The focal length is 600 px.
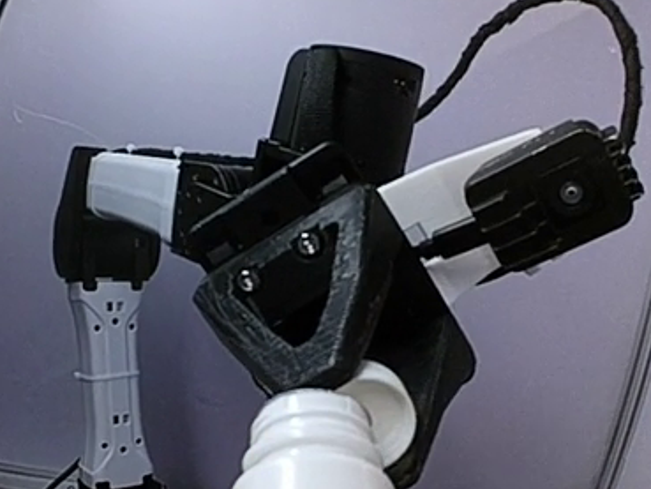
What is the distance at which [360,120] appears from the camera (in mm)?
258

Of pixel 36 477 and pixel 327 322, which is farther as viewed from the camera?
pixel 36 477

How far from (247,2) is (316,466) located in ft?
2.249

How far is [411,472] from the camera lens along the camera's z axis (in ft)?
0.427

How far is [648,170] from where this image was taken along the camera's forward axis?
0.835 meters

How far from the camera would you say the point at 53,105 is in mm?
657

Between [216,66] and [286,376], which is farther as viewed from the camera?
[216,66]

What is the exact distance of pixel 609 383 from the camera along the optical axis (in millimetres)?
883

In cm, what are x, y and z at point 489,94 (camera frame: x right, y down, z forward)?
(21.9, -20.0, 76.4)

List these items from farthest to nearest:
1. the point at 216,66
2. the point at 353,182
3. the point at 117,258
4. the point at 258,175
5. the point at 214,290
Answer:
the point at 216,66 → the point at 117,258 → the point at 258,175 → the point at 353,182 → the point at 214,290

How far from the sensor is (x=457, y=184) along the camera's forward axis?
0.204 m

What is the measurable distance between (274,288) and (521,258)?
79 millimetres

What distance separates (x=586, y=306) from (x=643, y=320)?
126 mm

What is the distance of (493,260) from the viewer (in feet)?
0.655

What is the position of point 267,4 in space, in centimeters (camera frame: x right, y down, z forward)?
(-6.9, -29.2, 68.9)

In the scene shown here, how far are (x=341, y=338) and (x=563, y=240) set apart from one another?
9.3cm

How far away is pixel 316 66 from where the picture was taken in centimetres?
25.9

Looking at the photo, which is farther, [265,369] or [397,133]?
[397,133]

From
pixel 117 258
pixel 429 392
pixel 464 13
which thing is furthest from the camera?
pixel 464 13

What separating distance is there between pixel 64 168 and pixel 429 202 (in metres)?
0.586

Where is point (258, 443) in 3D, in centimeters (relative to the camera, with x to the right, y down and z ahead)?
(-1.1, 3.4, 9.8)

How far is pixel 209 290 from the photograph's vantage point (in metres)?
0.184

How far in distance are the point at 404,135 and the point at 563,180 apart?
105mm
